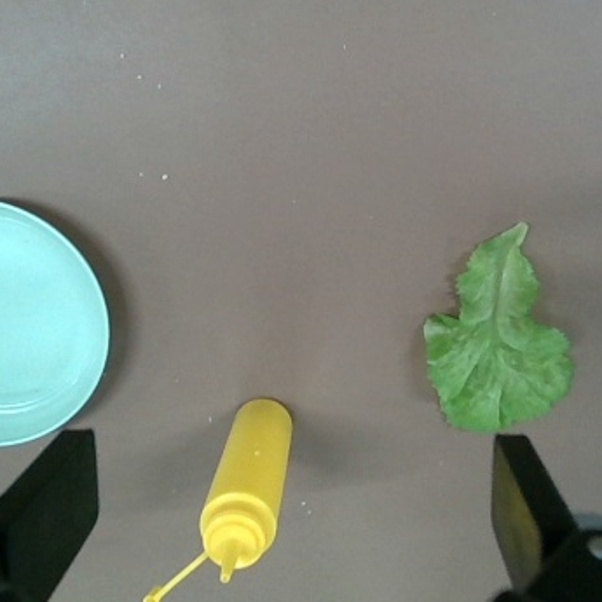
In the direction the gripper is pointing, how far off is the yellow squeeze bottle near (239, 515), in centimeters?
around 22.8 centimeters
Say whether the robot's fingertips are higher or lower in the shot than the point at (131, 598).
higher
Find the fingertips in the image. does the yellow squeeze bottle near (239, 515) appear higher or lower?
lower
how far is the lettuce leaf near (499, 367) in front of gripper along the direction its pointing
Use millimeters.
around 359 millimeters
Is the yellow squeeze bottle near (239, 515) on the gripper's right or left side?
left
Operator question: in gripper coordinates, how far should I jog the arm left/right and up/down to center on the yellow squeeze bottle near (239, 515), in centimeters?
5.2 centimeters to the left and 15.7 centimeters down
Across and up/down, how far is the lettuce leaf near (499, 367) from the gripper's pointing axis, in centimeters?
13.6 centimeters to the right and 11.3 centimeters down
